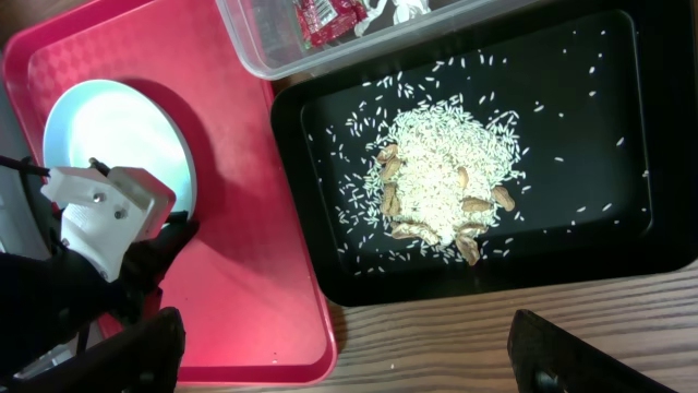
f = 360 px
**Question:** I need to center on the red tray at (241,288). Shift left or right?
**Answer:** Left

**Question:** How far is the black tray at (594,250) from the end effector fingertips in cm?
**Answer:** 26.3 centimetres

**Question:** How far forward, along the gripper's axis, is the red tray at (241,288) from the tips of the jaws in cm?
**Answer:** 22.5 centimetres

